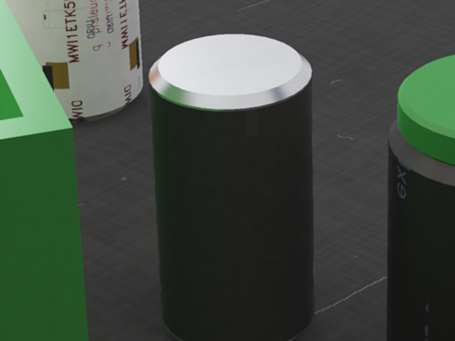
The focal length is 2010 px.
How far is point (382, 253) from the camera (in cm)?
91.4
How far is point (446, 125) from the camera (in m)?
0.747
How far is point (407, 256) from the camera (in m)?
0.779
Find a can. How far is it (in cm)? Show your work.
Position in the image: (234, 189)
Edge pixels: (155, 189), (313, 186)
Span in pixels = sqrt((313 - 155)^2 + (189 - 186)^2) = 158 px
Physical span ≈ 6.5 cm
Depth = focal length * physical span / span in pixels = 2010 * 6.5 / 158 = 82.7 cm
